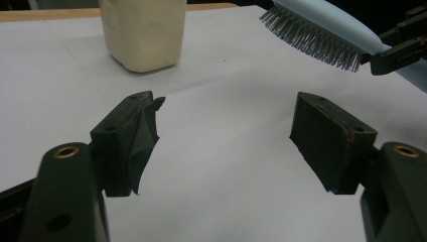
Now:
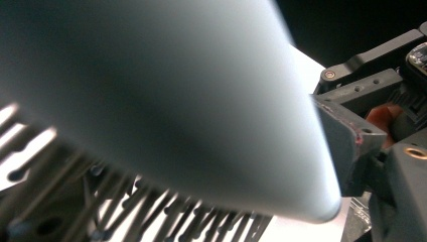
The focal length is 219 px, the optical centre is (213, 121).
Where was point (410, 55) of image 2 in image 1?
out of view
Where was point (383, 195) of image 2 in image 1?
on the gripper
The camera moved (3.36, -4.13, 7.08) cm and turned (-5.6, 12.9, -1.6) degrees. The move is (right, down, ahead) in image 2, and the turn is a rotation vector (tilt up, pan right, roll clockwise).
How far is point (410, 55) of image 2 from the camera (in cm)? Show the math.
In image 1: out of view, so can't triangulate
Estimated depth ≈ 9.5 cm
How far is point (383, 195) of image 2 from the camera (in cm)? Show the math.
In image 1: it moves with the camera, so can't triangulate
Estimated depth ≈ 7.3 cm
